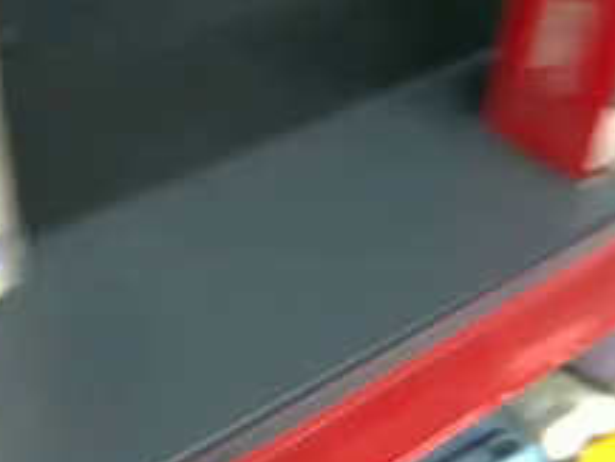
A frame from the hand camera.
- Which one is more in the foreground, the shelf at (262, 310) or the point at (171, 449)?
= point at (171, 449)
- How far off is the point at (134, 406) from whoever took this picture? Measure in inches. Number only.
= 13.9
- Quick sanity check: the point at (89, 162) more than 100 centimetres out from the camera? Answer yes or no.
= no
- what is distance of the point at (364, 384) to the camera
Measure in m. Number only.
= 0.365
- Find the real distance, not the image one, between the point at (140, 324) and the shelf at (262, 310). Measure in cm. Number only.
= 5.1
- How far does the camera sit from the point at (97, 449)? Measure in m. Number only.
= 0.336
